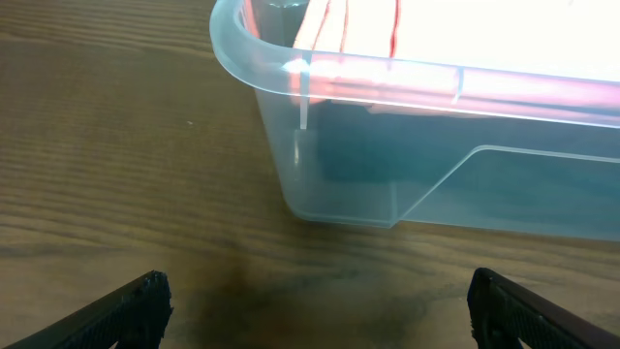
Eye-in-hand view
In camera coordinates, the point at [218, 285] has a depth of 183 millimeters.
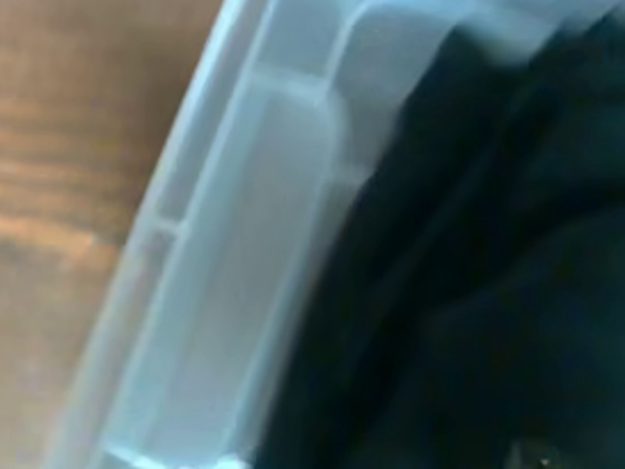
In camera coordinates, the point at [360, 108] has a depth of 270 millimeters.
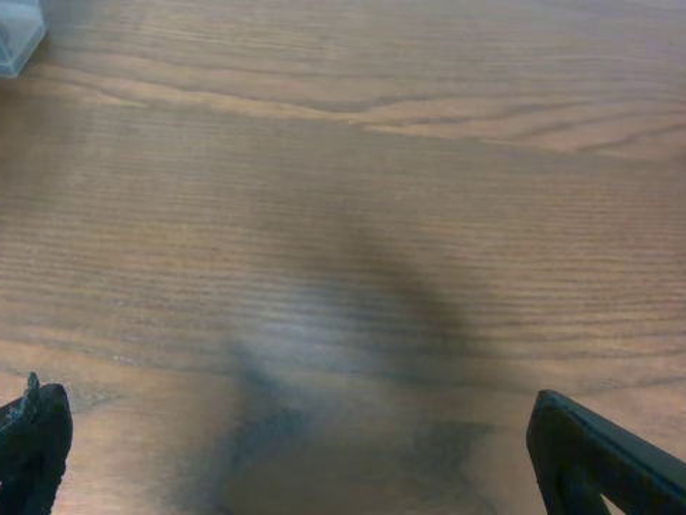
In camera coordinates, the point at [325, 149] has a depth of 284 millimeters.
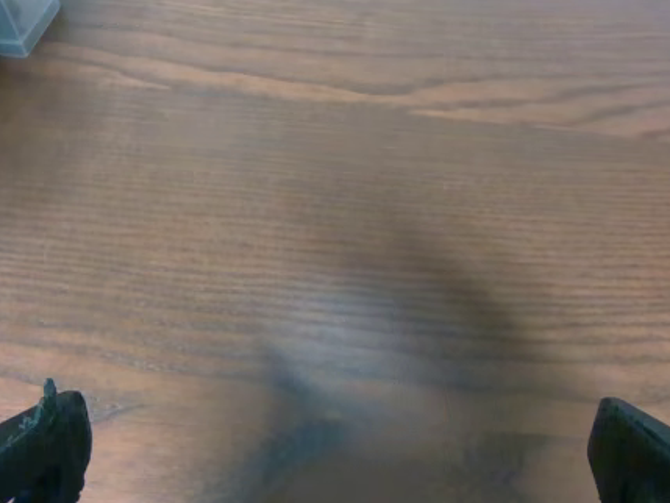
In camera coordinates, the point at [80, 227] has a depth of 236 millimeters.
